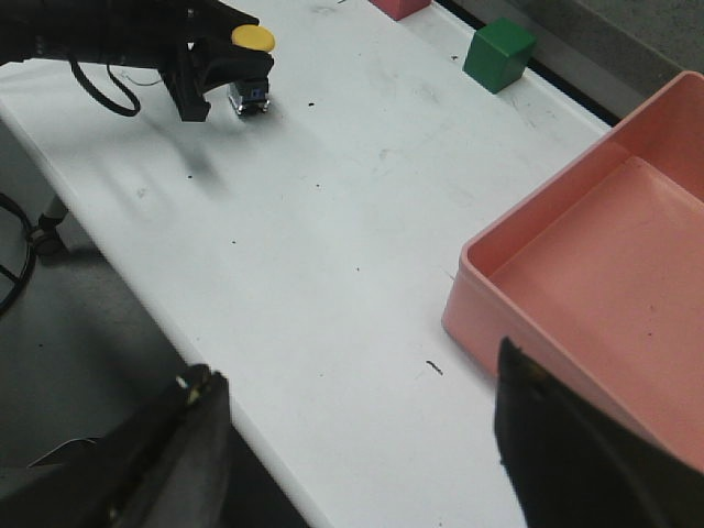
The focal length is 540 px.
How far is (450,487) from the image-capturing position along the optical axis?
36.9 cm

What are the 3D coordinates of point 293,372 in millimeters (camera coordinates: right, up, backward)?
(-41, -89, -401)

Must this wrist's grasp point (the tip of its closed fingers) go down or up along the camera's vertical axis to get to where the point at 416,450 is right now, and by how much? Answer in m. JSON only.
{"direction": "down", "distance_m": 0.107}

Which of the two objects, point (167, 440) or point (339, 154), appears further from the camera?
point (339, 154)

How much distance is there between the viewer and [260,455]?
0.373 meters

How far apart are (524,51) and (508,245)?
0.789ft

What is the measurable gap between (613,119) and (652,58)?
79 mm

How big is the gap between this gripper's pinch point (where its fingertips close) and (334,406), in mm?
285

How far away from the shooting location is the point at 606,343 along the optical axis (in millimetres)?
434

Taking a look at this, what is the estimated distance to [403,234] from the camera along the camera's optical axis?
47.7cm

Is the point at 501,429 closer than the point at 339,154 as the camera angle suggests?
Yes

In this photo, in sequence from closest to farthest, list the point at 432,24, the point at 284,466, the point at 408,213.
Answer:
1. the point at 284,466
2. the point at 408,213
3. the point at 432,24

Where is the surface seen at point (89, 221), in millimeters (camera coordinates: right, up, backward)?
(-215, 25, -452)

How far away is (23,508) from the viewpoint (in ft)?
0.214

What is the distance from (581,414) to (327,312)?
0.348 meters

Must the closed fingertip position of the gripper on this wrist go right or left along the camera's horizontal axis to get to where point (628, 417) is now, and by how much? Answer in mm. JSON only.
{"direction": "right", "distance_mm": 156}

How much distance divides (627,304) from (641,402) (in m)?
0.083

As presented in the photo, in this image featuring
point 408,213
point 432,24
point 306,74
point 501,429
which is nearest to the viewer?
point 501,429

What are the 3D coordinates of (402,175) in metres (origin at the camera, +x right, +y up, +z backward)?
(0.051, 0.072, -0.513)

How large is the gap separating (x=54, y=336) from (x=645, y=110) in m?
1.202

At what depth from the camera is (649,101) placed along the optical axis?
447mm

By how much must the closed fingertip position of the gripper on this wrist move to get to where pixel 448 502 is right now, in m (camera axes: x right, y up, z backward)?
(0.063, -0.135, -0.247)

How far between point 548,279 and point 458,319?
0.112m

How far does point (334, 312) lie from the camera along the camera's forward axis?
0.430 meters

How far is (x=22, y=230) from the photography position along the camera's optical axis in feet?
4.323

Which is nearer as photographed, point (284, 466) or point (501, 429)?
point (501, 429)

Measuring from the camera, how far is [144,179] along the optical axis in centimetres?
47.8
